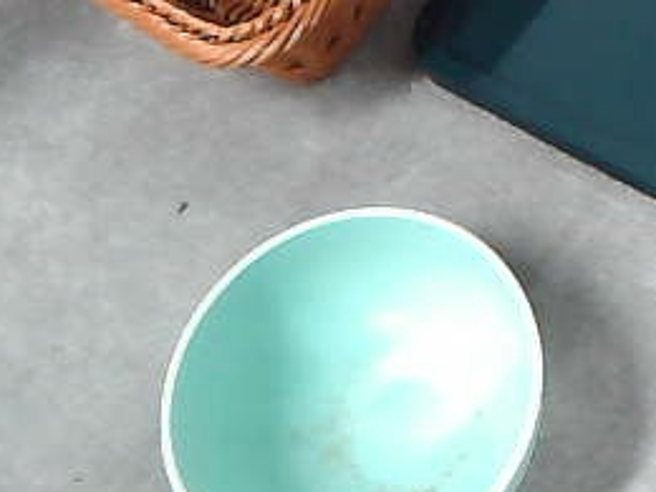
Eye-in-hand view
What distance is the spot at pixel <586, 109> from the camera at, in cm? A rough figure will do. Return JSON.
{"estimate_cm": 42}
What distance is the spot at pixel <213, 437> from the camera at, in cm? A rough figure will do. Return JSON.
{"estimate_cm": 37}
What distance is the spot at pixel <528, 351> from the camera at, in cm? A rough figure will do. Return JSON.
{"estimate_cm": 33}
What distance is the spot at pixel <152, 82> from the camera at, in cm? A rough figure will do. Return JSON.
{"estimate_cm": 50}
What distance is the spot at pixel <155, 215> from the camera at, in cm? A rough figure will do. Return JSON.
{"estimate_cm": 47}
